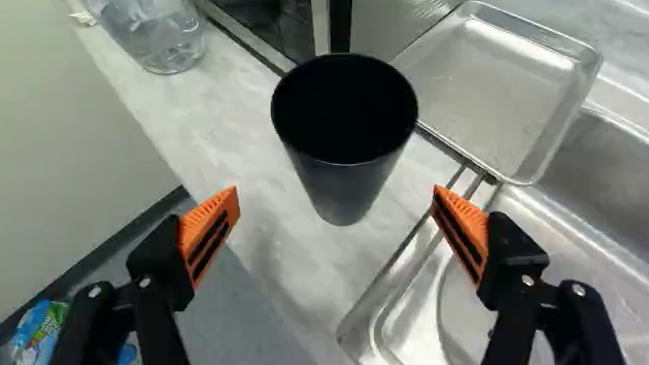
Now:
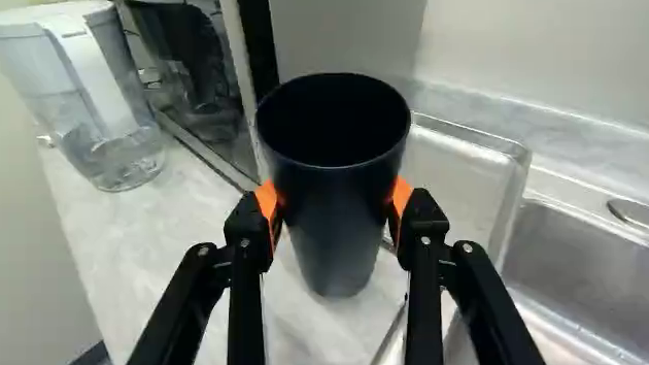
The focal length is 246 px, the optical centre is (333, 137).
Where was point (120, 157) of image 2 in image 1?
[162, 39]
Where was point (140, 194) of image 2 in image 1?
[190, 78]
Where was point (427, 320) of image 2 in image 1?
on the gripper
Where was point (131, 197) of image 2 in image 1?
[182, 81]
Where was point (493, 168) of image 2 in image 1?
[554, 74]
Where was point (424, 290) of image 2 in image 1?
on the gripper
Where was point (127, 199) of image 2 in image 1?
[179, 83]
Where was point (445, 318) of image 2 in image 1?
[481, 202]
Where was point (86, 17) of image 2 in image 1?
out of view
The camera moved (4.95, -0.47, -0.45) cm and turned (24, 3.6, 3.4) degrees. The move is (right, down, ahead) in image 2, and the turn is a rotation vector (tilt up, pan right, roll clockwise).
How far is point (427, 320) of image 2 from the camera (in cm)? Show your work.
In image 1: it moves with the camera, so can't triangulate
Estimated depth ≈ 9.0 cm
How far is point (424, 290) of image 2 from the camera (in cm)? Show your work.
In image 1: it moves with the camera, so can't triangulate
Estimated depth ≈ 10.1 cm
